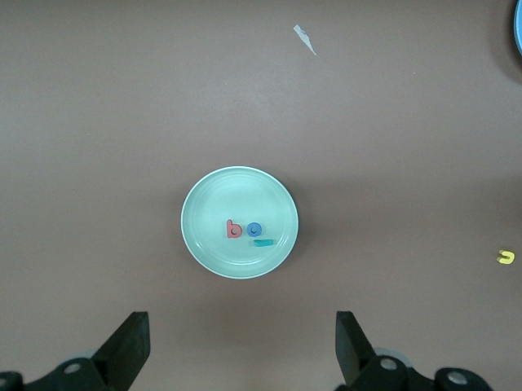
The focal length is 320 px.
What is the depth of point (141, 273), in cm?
58.1
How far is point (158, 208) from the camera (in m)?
0.555
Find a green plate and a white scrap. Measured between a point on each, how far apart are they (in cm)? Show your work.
Green plate: at (245, 195), depth ≈ 54.4 cm
White scrap: at (298, 28), depth ≈ 49.5 cm
Difference across the image ≈ 27.6 cm
Depth difference = 54.4 − 49.5 = 4.9 cm
Straight-line distance = √(difference across the image² + depth difference²) = √(27.6² + 4.9²) = 28.0 cm
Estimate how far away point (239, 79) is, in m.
0.511
